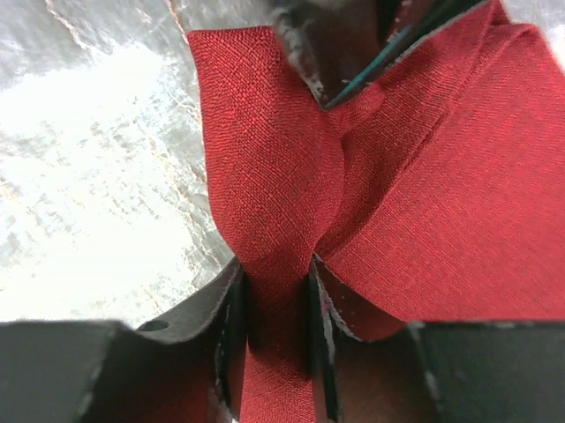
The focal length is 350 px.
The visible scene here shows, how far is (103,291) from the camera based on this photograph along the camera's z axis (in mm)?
149

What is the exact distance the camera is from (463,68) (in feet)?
0.407

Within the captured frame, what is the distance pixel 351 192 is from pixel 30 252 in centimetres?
13.5

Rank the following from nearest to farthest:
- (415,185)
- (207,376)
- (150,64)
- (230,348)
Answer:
1. (207,376)
2. (230,348)
3. (150,64)
4. (415,185)

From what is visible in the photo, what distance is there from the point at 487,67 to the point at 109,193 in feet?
0.551

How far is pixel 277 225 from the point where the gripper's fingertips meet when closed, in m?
0.042

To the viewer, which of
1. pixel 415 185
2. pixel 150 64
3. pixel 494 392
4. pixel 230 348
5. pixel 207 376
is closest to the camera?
pixel 494 392

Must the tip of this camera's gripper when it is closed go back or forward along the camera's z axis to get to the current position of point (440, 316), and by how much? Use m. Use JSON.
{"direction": "forward", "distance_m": 0.029}

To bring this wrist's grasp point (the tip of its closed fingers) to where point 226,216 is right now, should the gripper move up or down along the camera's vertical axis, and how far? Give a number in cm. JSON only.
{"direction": "up", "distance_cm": 1.9}

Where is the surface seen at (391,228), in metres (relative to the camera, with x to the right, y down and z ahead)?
(0.051, 0.008, 0.160)

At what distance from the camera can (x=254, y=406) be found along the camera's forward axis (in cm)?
12.7

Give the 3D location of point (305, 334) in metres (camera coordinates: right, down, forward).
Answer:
(0.008, 0.043, 0.120)

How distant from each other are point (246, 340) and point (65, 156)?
0.325 feet

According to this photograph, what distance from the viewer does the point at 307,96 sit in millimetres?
110

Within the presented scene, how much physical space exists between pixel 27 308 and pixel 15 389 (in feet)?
0.475

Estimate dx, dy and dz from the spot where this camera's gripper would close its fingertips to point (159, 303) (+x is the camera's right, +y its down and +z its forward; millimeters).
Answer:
(-53, 20, 5)

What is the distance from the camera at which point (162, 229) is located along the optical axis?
0.480 ft

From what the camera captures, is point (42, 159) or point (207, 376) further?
point (42, 159)

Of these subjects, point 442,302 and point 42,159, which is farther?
point 442,302

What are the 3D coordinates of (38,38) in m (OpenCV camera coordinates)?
(-0.087, -0.063, 0.123)

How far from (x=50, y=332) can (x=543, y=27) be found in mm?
204

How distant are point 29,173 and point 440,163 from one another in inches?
6.78

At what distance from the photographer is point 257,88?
4.20 inches

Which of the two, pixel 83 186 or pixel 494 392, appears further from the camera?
pixel 83 186

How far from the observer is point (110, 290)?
149mm

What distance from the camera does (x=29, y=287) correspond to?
14.3 centimetres

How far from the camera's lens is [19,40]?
0.122 meters
